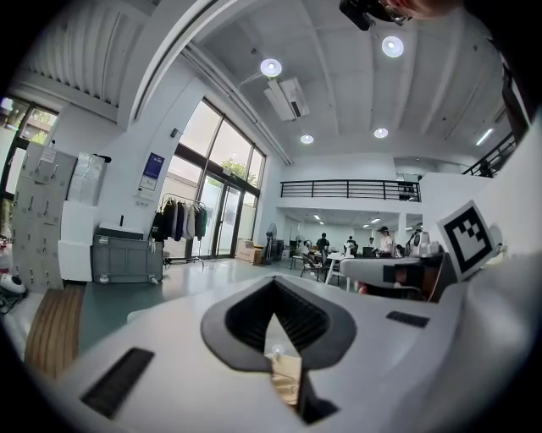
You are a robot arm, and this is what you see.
Operator: Say which is more distant from the camera: the point at (203, 132) or the point at (324, 190).
Robot: the point at (324, 190)
Operator: More than 400 centimetres between the camera and the point at (296, 211)? Reply YES or NO.
Robot: YES
Operator: What's the distance from my viewpoint to the point at (231, 137)? A rough figure will do. Write numbers in words.
Robot: three hundred seventy-one centimetres
Operator: What's the z-distance of the point at (183, 227) from the camera? A rough figure will do. Write numbers in words.
Robot: two hundred nineteen centimetres
Operator: the camera and the point at (240, 239) more than 600 centimetres apart? Reply YES or NO.
Robot: NO
Operator: Estimate how far from the lens the point at (243, 221) is. A rough figure will do. Write numbers in words.
Robot: four hundred sixty centimetres
